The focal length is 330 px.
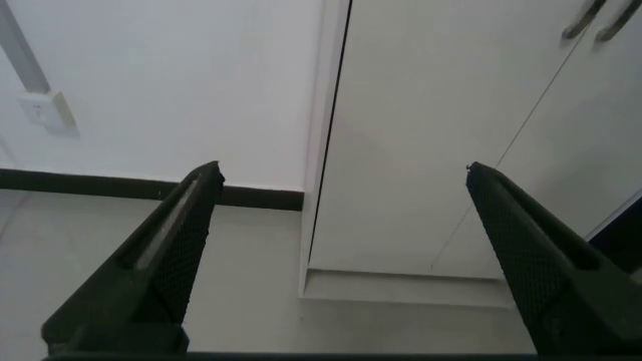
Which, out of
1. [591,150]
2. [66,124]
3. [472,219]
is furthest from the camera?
[66,124]

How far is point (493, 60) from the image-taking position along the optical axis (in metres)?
0.398

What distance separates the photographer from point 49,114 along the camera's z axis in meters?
0.744

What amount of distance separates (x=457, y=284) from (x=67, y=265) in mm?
1000

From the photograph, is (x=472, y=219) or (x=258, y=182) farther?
(x=258, y=182)

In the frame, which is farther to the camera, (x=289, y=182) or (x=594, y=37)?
(x=289, y=182)

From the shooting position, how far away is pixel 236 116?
788 mm

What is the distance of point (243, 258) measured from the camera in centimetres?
88.0

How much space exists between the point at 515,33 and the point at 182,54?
61.1cm

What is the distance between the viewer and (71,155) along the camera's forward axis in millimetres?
855

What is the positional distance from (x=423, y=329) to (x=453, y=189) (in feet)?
1.477

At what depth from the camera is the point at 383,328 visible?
80.9cm

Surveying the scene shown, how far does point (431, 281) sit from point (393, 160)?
1.683 ft

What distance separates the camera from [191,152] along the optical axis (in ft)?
2.810

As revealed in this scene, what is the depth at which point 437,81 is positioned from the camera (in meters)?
0.415

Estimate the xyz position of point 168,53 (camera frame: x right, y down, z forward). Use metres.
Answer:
(-0.318, -0.274, 0.688)

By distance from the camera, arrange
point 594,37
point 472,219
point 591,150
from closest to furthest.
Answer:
point 594,37 → point 591,150 → point 472,219

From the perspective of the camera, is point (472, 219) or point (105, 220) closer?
point (472, 219)

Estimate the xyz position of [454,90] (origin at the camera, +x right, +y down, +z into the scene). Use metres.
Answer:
(0.176, -0.121, 0.424)

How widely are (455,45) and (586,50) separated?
0.535ft

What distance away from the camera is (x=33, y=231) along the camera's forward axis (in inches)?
33.55

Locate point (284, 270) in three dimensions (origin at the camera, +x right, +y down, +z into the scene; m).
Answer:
(-0.092, 0.229, 0.872)

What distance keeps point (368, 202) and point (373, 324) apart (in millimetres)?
406
